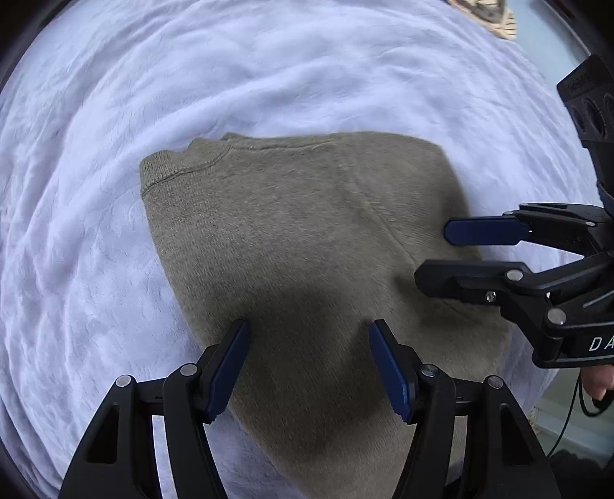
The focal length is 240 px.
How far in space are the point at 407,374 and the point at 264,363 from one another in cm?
6.5

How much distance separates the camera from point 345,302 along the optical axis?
0.116 m

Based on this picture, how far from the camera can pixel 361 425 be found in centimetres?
10.9

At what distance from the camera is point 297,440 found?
101 mm

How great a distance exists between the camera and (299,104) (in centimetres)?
13.8

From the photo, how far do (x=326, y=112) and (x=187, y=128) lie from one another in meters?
0.094

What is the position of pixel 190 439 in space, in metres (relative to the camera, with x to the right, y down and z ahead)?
(-0.030, 0.044, 0.041)

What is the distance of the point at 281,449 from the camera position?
0.098 meters

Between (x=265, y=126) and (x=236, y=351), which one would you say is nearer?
(x=236, y=351)

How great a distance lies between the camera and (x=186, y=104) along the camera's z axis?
121 mm

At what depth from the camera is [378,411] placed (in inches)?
4.35

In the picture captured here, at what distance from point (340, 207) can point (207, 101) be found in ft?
0.385

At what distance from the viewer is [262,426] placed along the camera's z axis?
9.8 centimetres

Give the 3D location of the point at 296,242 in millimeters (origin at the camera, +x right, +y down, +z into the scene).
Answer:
(-6, -10, 116)

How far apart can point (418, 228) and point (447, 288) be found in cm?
4.6

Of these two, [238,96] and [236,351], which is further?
[238,96]

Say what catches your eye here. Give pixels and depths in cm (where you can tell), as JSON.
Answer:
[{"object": "lavender bedspread", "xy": [114, 114]}, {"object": "folded olive-brown knit garment", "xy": [307, 238], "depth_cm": 11.8}]
